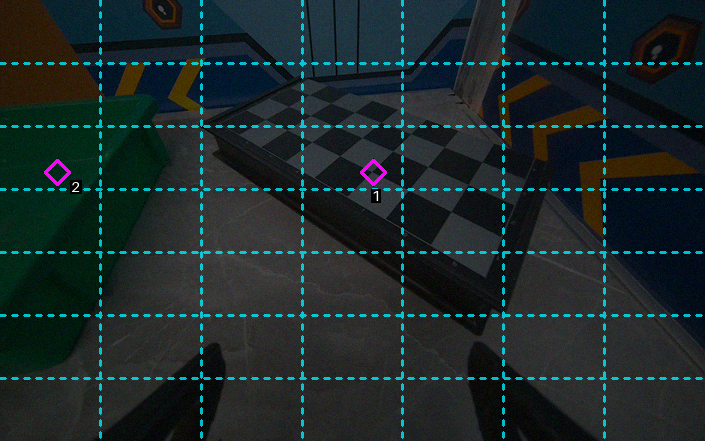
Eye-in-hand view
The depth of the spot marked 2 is 0.28 m.
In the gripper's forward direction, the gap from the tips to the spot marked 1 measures 0.15 m.
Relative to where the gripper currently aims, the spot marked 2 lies 0.32 m left and 0.01 m up.
